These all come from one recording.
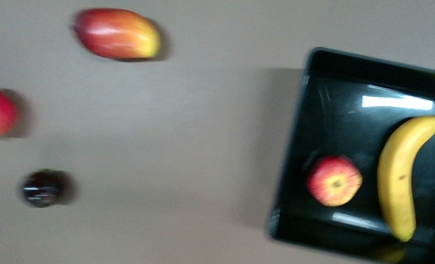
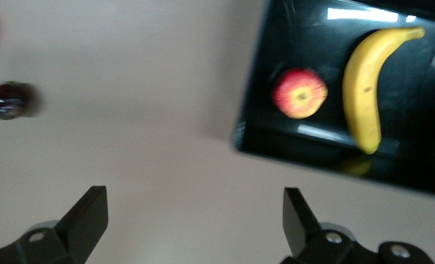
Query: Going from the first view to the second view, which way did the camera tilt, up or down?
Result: Down
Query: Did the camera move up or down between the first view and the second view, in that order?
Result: Down
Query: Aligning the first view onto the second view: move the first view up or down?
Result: Up
